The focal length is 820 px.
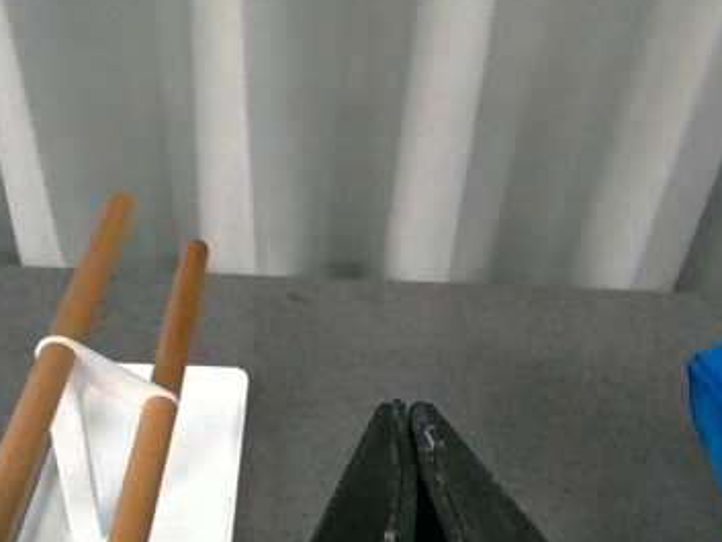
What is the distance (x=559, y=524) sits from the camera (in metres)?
0.457

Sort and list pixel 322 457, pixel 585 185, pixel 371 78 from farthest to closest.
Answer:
1. pixel 585 185
2. pixel 371 78
3. pixel 322 457

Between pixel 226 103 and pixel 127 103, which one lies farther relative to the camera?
pixel 127 103

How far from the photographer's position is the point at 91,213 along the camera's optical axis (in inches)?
24.10

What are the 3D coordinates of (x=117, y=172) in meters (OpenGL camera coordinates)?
(-0.185, 0.075, -0.611)

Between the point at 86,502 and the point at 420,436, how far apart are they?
1.161 feet

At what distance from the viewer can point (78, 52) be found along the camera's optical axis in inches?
21.16

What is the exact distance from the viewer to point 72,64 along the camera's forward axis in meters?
0.539

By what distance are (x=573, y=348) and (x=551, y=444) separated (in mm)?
102

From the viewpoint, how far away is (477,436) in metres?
0.508

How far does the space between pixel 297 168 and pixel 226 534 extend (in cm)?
26.9

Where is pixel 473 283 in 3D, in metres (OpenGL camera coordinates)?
(0.089, -0.010, -0.658)

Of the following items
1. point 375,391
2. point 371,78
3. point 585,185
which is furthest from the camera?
point 585,185

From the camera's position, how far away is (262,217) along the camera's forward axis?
0.600 metres

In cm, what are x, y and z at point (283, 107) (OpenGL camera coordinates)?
(-5.3, 11.1, -55.2)

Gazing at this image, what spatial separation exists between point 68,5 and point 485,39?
269 millimetres

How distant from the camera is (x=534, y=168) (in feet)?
2.090

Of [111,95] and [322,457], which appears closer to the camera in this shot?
[322,457]

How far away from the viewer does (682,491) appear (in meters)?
0.486

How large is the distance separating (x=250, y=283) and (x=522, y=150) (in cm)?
22.9

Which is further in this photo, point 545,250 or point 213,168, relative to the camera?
point 545,250

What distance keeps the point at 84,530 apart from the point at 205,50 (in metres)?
0.306

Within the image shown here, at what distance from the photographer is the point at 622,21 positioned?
22.54 inches
